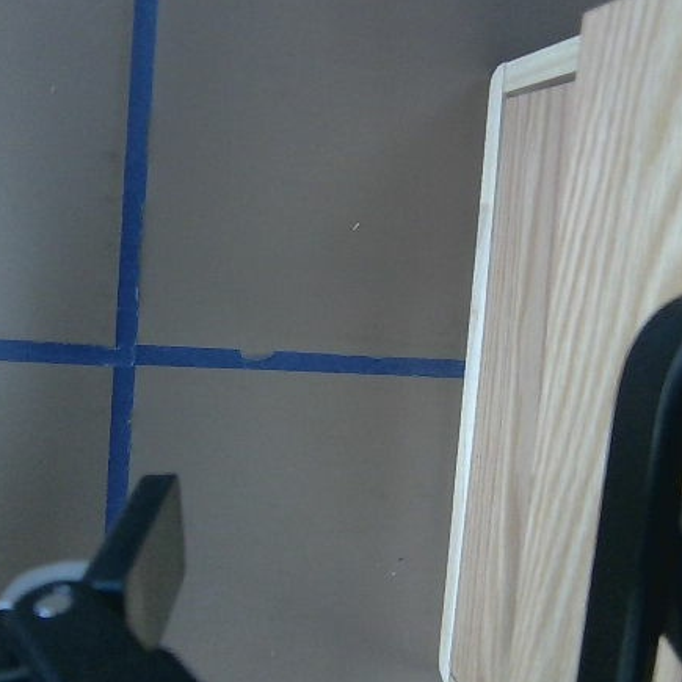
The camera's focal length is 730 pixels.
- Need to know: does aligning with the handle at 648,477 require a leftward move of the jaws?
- nope
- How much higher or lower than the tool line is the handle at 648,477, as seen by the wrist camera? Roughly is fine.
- up: 18 mm
